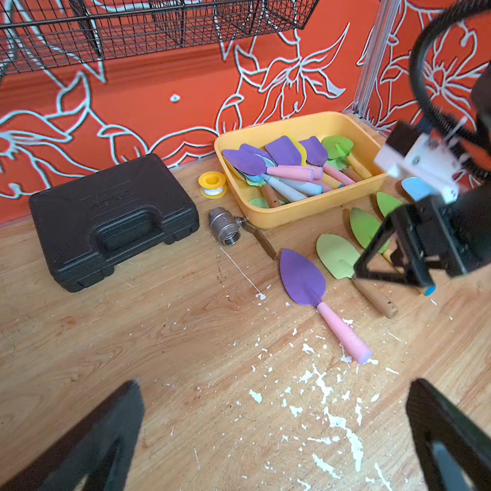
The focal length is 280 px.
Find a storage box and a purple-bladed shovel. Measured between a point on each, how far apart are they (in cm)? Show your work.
Storage box: pixel (321, 125), depth ≈ 70.2 cm
Purple-bladed shovel: pixel (302, 277), depth ≈ 48.3 cm
Gap across the image ≈ 34.0 cm
Depth gap = 70.2 − 48.3 = 21.9 cm
Total distance = √(gap across the image² + depth gap²) = √(34.0² + 21.9²) = 40.4 cm
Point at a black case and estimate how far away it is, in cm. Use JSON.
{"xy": [103, 217], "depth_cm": 45.7}
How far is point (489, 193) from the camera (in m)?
0.219
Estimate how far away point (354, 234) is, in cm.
55.0
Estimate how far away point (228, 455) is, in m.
0.334
